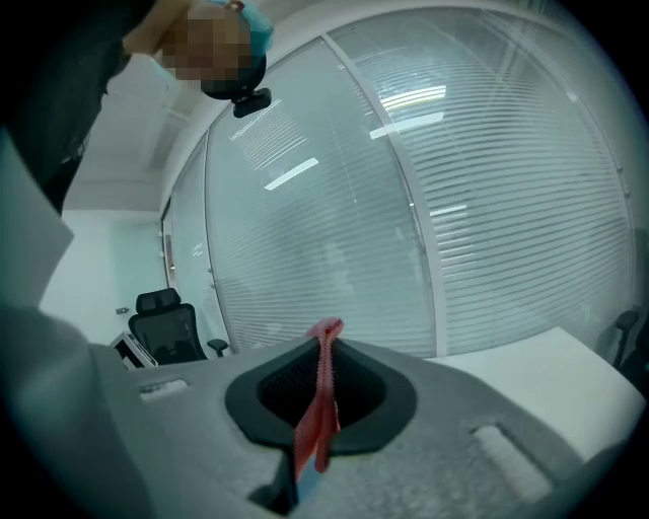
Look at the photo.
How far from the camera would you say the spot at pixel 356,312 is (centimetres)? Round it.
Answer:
46
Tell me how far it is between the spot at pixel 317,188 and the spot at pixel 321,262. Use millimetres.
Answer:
250
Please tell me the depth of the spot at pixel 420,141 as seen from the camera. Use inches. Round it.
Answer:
13
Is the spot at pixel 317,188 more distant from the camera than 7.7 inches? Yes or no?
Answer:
yes
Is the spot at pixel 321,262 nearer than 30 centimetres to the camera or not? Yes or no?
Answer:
no
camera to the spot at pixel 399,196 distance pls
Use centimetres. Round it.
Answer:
38
